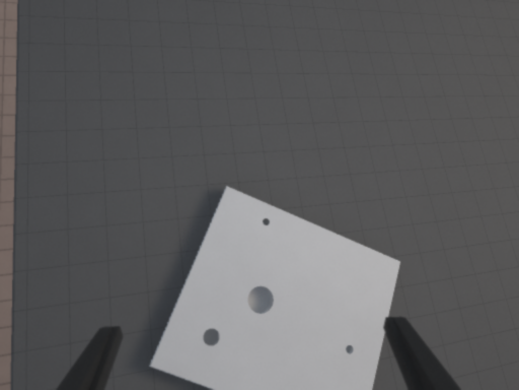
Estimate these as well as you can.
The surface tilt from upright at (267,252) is 90 degrees.
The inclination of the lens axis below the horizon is 69 degrees.
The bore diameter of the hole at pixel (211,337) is 1 cm.
